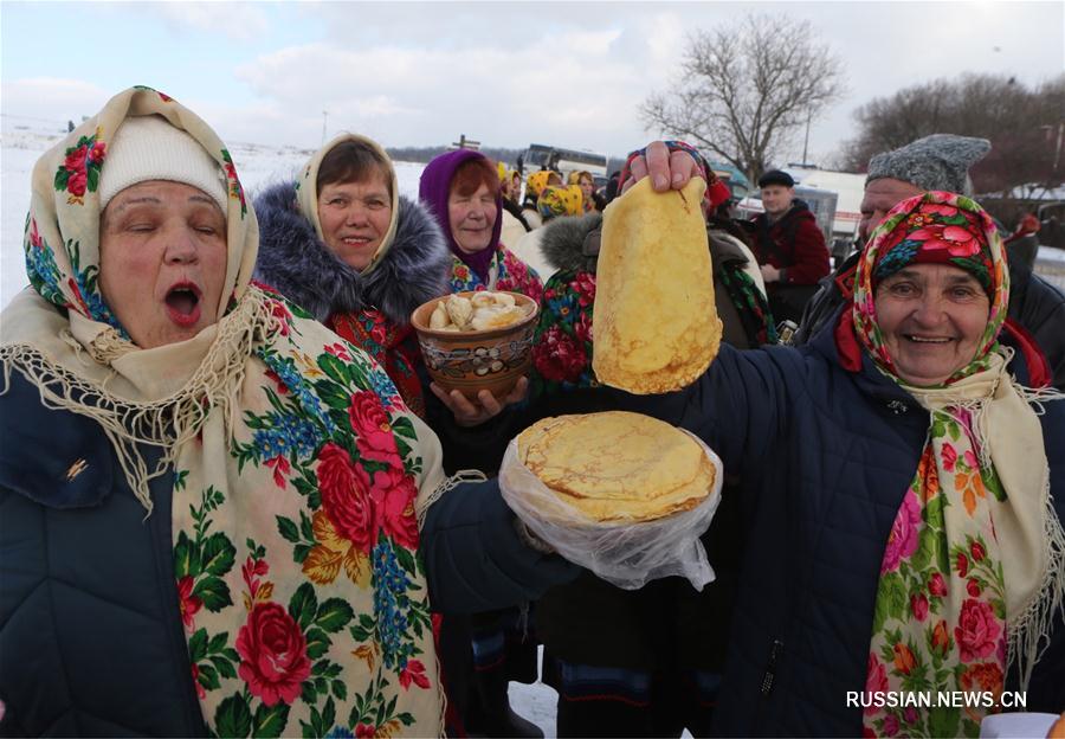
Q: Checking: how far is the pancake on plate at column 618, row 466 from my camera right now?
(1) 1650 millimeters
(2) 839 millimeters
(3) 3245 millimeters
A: 2
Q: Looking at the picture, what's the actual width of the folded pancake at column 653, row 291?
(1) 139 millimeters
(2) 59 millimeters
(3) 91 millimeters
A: 1
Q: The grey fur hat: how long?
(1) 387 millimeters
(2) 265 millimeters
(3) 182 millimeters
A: 2
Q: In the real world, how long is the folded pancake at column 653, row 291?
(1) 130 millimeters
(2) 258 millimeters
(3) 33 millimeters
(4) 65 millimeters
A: 2
